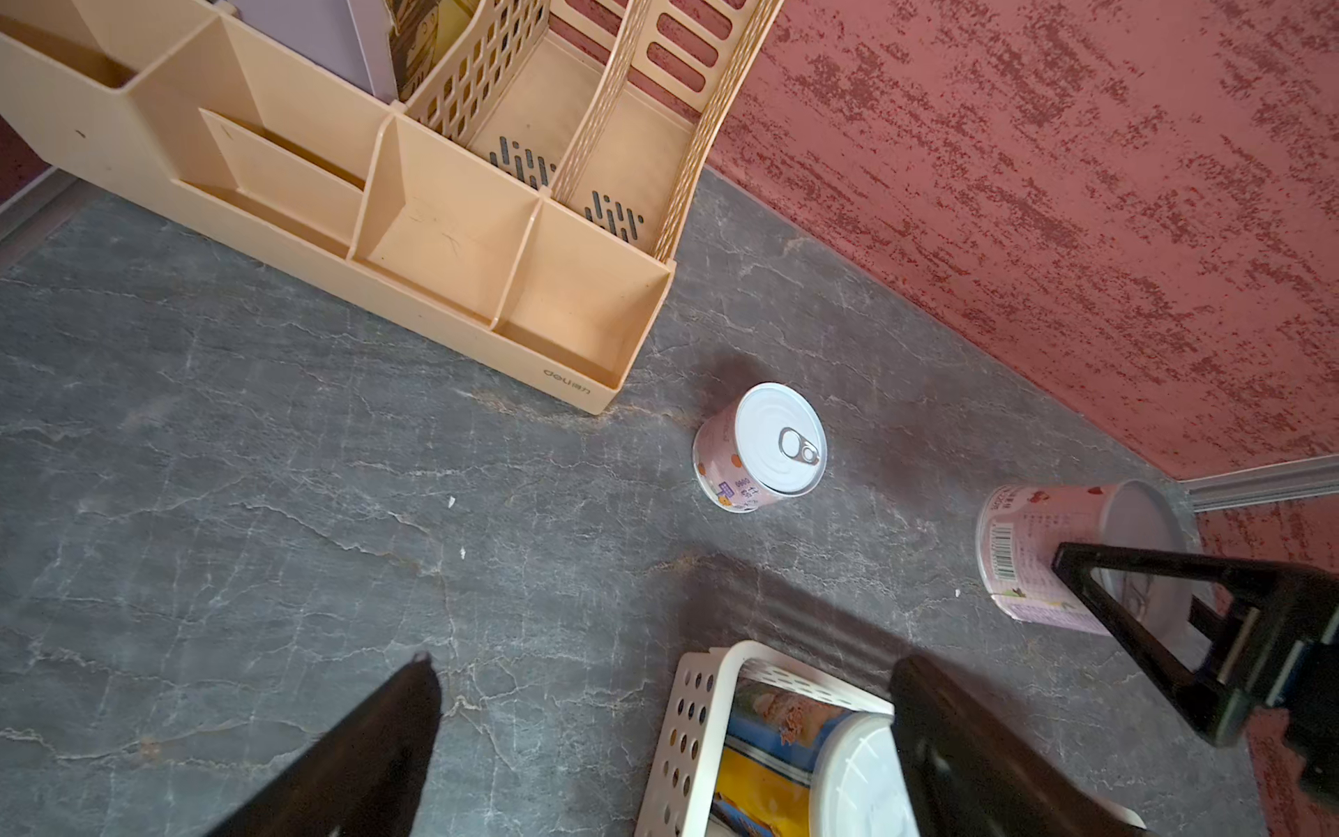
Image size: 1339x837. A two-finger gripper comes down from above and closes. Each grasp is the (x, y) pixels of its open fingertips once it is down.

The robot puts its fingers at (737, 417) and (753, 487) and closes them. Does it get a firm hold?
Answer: No

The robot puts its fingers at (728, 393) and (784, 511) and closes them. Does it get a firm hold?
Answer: Yes

